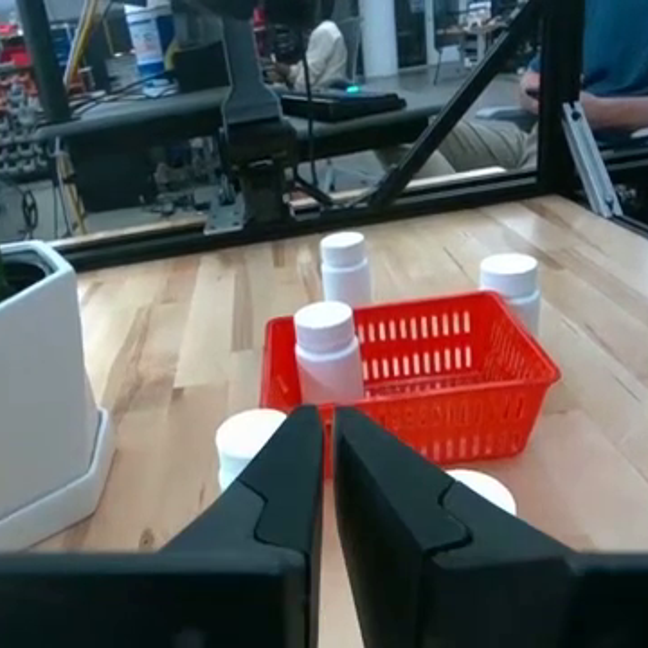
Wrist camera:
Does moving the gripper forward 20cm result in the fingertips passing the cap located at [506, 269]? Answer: Nope
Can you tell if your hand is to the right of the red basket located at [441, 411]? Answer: Nope
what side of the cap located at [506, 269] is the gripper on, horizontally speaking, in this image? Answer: Left
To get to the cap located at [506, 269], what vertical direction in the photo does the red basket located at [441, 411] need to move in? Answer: Up
